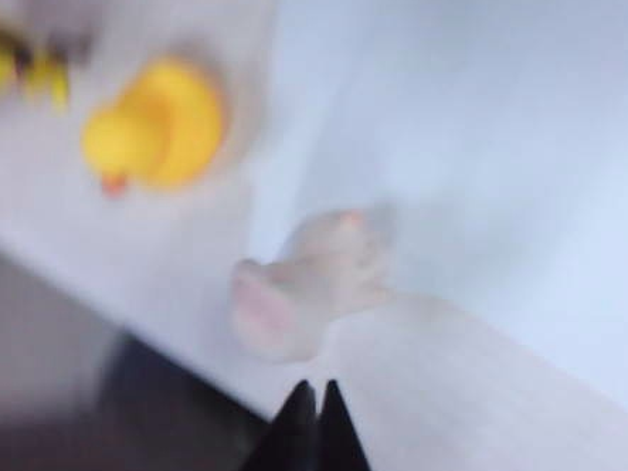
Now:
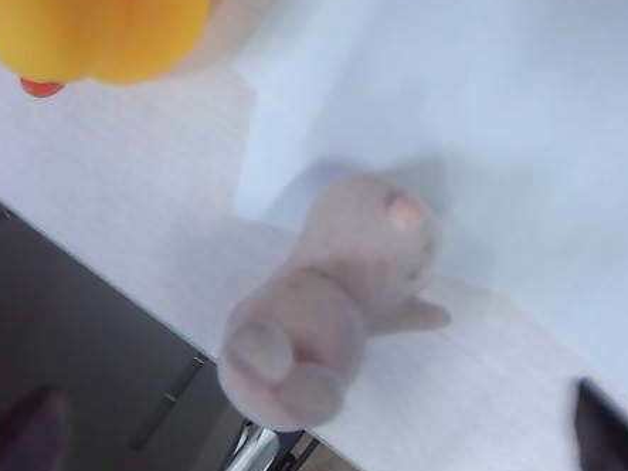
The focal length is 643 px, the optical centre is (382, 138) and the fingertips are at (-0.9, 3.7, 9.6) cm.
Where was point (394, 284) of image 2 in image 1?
[349, 269]
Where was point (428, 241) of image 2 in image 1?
[371, 240]
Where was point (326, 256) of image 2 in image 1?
[298, 251]
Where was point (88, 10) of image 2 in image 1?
[144, 136]
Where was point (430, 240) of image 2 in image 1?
[373, 241]
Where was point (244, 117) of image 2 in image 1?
[248, 203]
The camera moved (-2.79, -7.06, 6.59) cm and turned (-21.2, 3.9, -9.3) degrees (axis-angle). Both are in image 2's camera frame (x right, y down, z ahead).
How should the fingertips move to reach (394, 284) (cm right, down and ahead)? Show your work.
Match in image 1: (349, 269)
Lens distortion: small
Without the rotation = (349, 269) rotated by (21.2, -3.9, 9.3) degrees = (303, 19)
Parallax in y = 19 - 284 = -265 px
Pixels from centre = 19 - 138 = -119 px
Depth = (focal length * move down - pixels from centre * move ahead) / parallax = (643 * (-7.06) - (-119) * 6.59) / (-265) = (-4539.58 - (-784.21)) / (-265) = -3755.37 / (-265) = 14.2 cm
Right of the camera = (x - centre x) * depth / focal length = (394 - 382) * 14.2 / 643 = 0.3 cm
Down from the camera = (y - centre y) * depth / focal length = (284 - 138) * 14.2 / 643 = 3.2 cm
From the fingertips = (right, down, depth) - fingertips = (0.3, 3.2, 14.2) - (-0.9, 3.7, 9.6) = (1.2, -0.5, 4.6) cm
Between the fingers? no
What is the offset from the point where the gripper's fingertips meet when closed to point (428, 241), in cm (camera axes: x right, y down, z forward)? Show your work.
Match in image 1: (371, 240)
Lens distortion: small
Without the rotation = (371, 240) rotated by (21.2, -3.9, 9.3) degrees = (329, -7)
Parallax in y = -7 - 241 = -248 px
Pixels from centre = -7 - 138 = -145 px
Depth = (focal length * move down - pixels from centre * move ahead) / parallax = (643 * (-7.06) - (-145) * 6.59) / (-248) = (-4539.58 - (-955.55)) / (-248) = -3584.03 / (-248) = 14.5 cm
Right of the camera = (x - centre x) * depth / focal length = (428 - 382) * 14.5 / 643 = 1.0 cm
Down from the camera = (y - centre y) * depth / focal length = (241 - 138) * 14.5 / 643 = 2.3 cm
From the fingertips = (right, down, depth) - fingertips = (1.0, 2.3, 14.5) - (-0.9, 3.7, 9.6) = (1.9, -1.4, 4.9) cm
Between the fingers? no
